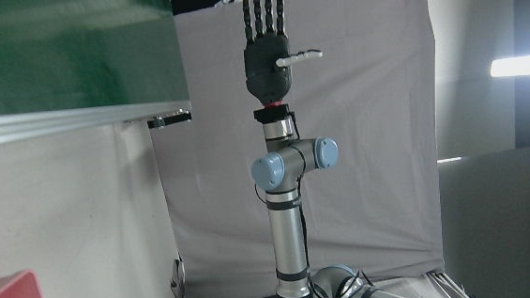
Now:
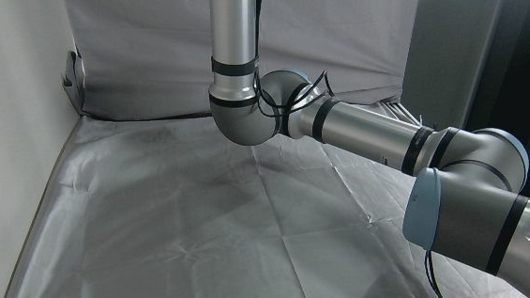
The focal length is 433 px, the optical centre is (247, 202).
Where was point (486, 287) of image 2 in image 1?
out of view
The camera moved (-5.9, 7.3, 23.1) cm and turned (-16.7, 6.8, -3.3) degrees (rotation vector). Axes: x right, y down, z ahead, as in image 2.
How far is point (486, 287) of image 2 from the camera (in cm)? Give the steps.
Same point in image 1: out of view, so can't triangulate
Depth ≈ 68.0 cm
